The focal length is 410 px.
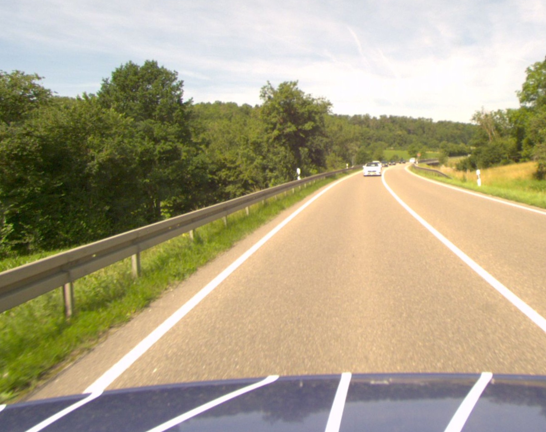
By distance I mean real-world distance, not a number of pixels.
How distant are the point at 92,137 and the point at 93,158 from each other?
1.25 metres

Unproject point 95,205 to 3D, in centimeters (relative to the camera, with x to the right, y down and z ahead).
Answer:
(-978, -75, 2627)

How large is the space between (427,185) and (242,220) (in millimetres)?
17293

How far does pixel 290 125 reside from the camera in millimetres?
30611

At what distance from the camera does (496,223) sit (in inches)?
387

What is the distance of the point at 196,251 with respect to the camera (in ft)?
25.9

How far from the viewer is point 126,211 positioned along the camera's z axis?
2879cm

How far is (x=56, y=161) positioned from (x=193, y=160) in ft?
106

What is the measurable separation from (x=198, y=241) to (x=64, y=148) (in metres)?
19.6

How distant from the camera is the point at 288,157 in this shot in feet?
101

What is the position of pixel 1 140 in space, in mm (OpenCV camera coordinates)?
(-12467, -3746, 22130)

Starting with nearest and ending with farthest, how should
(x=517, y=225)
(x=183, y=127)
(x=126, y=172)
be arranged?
(x=517, y=225) → (x=126, y=172) → (x=183, y=127)

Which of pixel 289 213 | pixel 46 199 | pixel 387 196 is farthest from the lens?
pixel 46 199

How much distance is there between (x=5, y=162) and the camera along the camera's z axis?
2124cm

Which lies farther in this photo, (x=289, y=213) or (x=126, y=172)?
(x=126, y=172)

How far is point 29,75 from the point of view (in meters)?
23.5

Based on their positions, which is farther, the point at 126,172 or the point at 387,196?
the point at 126,172

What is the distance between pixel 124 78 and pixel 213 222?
2041 inches

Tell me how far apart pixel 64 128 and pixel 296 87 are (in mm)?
15818

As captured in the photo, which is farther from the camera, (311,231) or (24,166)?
(24,166)

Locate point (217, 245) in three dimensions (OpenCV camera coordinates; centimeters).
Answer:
(-95, 53, 850)

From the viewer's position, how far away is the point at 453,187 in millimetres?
22608

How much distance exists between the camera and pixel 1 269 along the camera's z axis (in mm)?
18693
